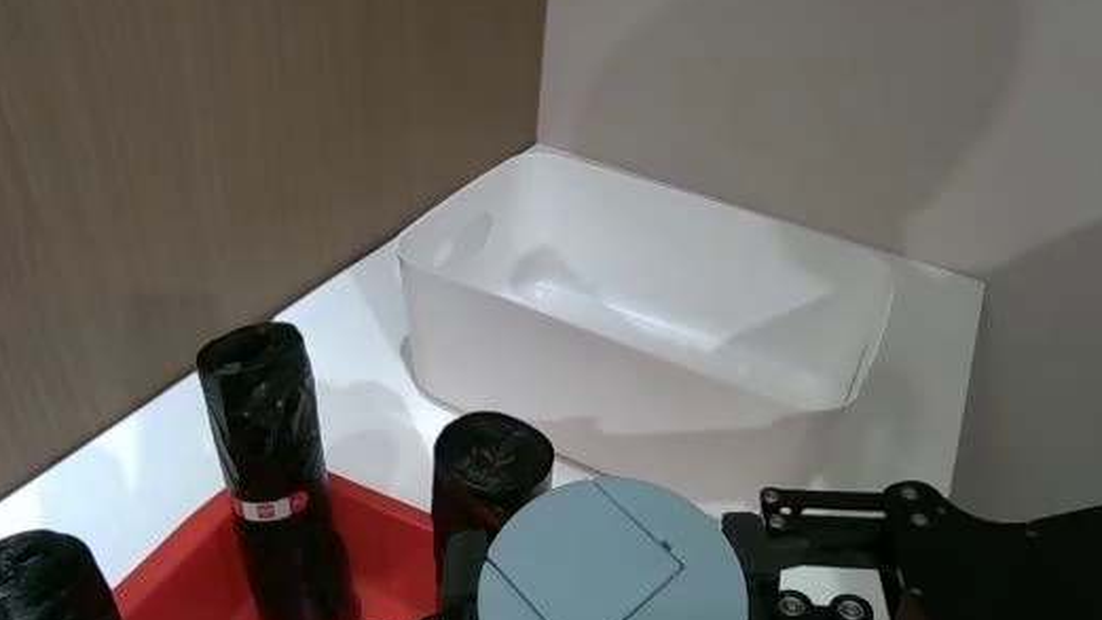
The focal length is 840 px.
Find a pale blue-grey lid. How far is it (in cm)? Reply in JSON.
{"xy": [610, 599], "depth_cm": 16.5}
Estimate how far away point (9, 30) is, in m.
0.39
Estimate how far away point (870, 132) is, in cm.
73.5
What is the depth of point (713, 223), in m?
0.60
